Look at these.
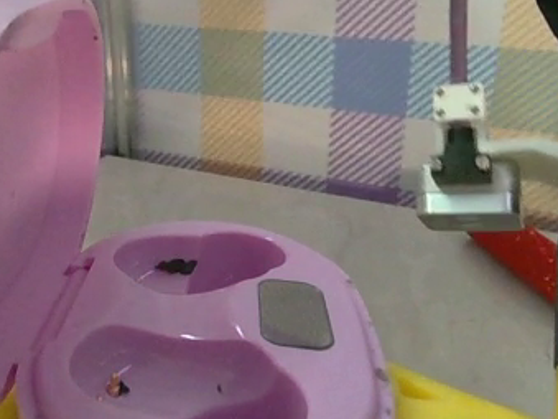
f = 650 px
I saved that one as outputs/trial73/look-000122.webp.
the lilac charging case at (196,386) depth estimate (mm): 72
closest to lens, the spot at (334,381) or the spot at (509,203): spot at (334,381)
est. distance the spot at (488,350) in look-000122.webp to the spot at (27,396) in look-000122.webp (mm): 473
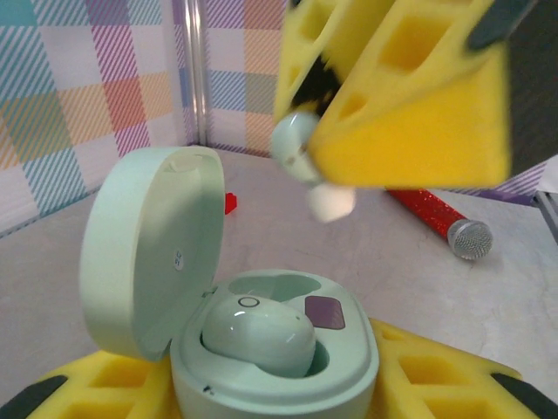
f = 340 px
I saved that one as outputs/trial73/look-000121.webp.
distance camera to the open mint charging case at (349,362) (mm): 58
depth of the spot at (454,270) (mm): 424
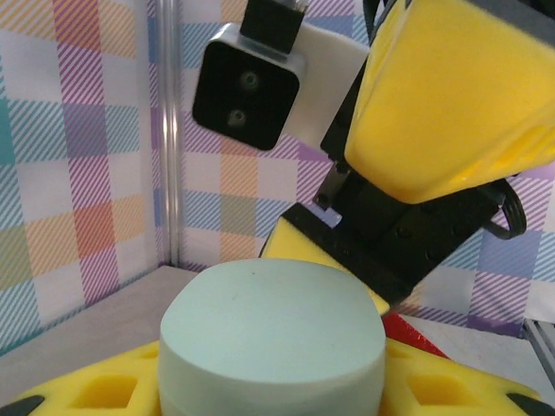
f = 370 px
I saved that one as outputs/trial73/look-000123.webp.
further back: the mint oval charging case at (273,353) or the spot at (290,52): spot at (290,52)
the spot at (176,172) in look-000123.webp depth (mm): 836
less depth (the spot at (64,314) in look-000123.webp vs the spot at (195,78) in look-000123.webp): spot at (64,314) in look-000123.webp
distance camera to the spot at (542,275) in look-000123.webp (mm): 646
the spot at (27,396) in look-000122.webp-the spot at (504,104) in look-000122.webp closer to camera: spot at (27,396) in look-000122.webp
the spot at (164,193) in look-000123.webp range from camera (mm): 843
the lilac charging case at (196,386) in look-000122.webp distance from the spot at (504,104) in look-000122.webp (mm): 708
